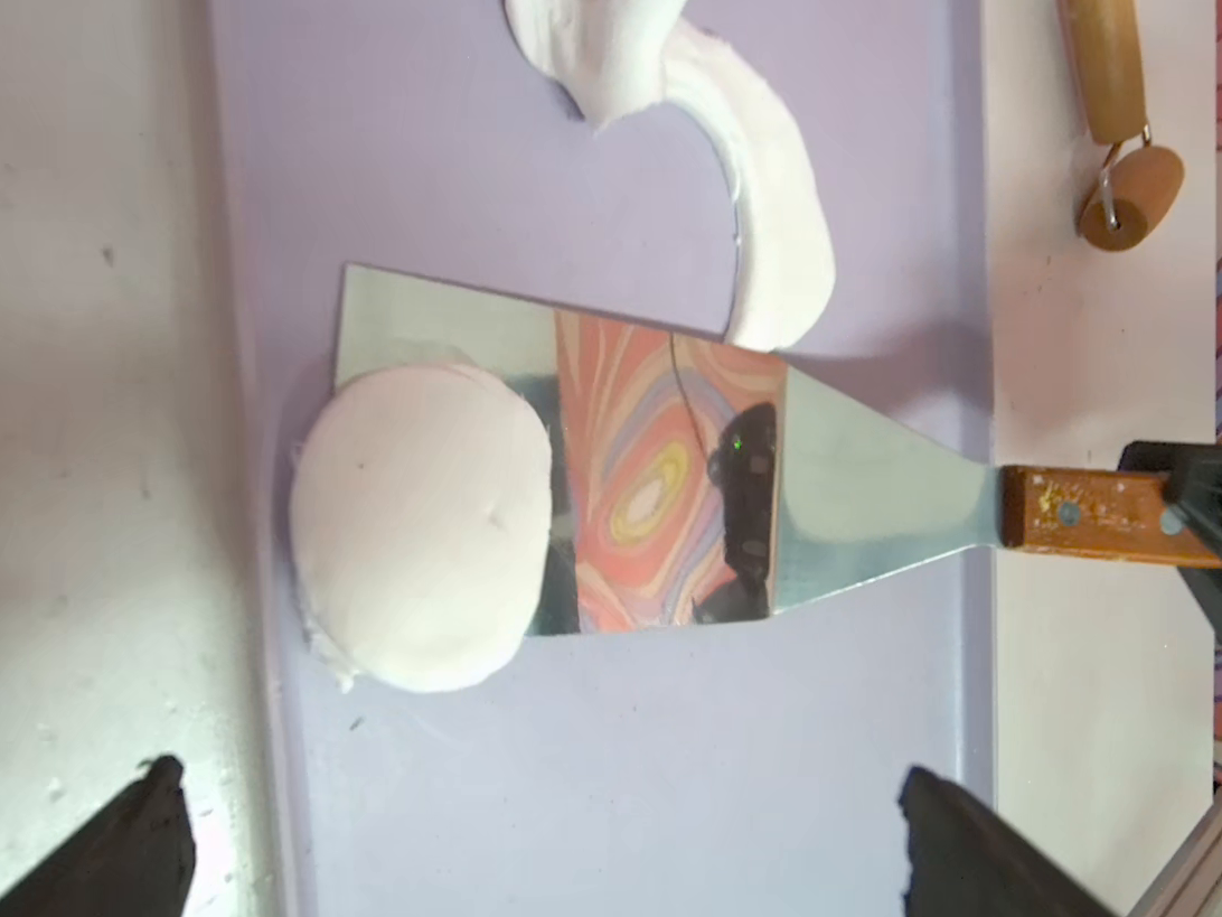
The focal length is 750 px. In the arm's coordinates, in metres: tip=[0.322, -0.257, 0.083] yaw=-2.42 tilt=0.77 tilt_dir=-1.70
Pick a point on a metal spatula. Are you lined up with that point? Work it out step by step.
Metal spatula: pixel (670, 484)
Spot straight below the gripper: (337, 671)
Gap right in the picture ≈ 0.089 m
Gap up in the picture ≈ 0.030 m
Picture right, in the arm's axes = (cos(yaw), sin(yaw)) = (cos(-2.42), sin(-2.42)) = (-0.751, -0.661)
Picture up, in the arm's axes = (-sin(yaw), cos(yaw)) = (0.661, -0.751)
Move = gap right * picture right + gap up * picture up = 0.089 * (-0.751, -0.661) + 0.030 * (0.661, -0.751) = (-0.047, -0.081) m
Goal = tip + move = (0.322, -0.257) + (-0.047, -0.081) = (0.275, -0.338) m
Distance to move = sqrt((-0.047)^2 + (-0.081)^2) = 0.094 m
Lined up (within 0.02 m)? 0.094 >= 0.02, so no
